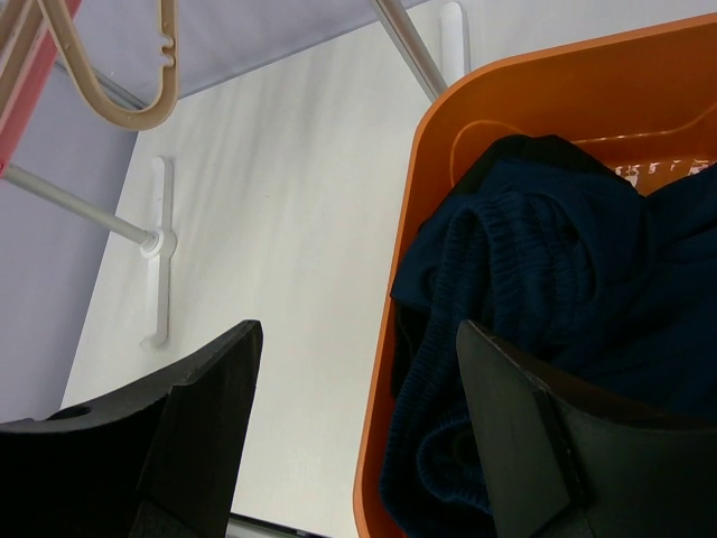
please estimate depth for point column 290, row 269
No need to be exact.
60 centimeters.
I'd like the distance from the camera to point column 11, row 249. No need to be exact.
74 centimeters.
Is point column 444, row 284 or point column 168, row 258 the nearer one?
Point column 444, row 284.
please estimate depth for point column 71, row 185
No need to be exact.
83 centimeters.
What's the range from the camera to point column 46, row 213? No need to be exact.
79 centimeters.
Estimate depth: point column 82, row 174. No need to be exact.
85 centimeters.
